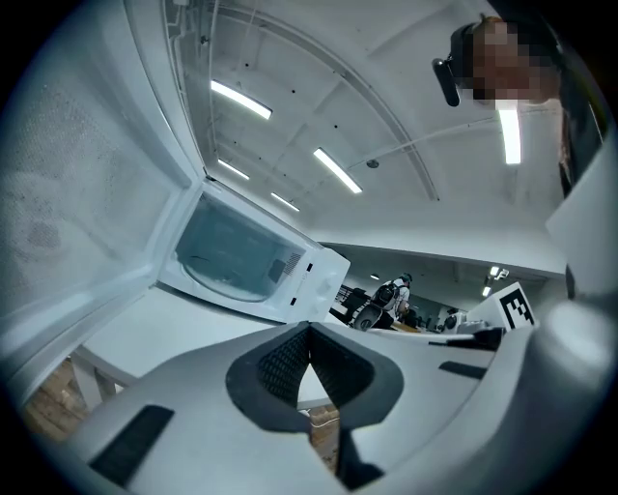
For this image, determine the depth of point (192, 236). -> approximately 0.41 metres
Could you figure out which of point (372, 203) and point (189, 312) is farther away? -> point (372, 203)
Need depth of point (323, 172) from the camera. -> approximately 3.84 metres
